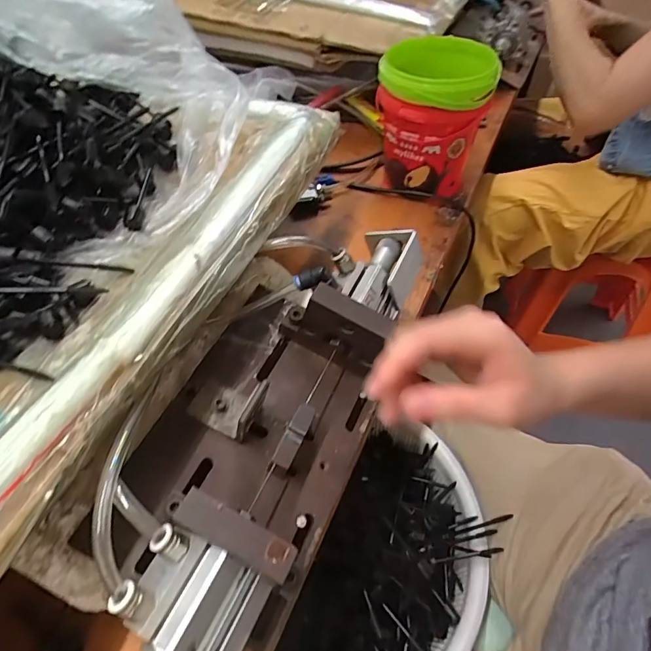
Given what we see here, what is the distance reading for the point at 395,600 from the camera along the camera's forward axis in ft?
1.487

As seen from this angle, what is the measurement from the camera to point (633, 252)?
82.8cm

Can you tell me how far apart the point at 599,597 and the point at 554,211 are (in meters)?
0.575

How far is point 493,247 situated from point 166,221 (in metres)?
0.598

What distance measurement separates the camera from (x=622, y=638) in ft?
0.972

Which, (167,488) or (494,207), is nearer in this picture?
(167,488)

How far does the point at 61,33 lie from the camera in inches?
14.48

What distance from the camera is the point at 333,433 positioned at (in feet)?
1.174

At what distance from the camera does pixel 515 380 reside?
9.87 inches

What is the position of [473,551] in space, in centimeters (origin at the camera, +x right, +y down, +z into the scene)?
(16.1, 24.4, 47.5)

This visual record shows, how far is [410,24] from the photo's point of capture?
64.4 centimetres

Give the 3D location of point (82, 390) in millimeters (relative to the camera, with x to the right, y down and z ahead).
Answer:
(-137, 36, 246)

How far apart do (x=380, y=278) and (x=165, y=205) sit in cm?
19.1

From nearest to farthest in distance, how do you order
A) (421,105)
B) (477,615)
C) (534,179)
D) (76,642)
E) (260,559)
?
(260,559) < (76,642) < (477,615) < (421,105) < (534,179)

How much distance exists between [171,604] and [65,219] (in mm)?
280

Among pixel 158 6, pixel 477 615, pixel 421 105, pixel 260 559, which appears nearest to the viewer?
pixel 260 559

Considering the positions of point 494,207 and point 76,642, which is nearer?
point 76,642

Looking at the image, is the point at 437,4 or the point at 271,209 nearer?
the point at 271,209

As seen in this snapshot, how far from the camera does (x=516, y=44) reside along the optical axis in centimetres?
75.6

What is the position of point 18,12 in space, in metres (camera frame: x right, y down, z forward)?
(-0.241, -0.245, 0.344)

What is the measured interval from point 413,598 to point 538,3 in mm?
1047

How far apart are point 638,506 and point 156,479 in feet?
1.505

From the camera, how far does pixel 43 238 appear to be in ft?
1.039
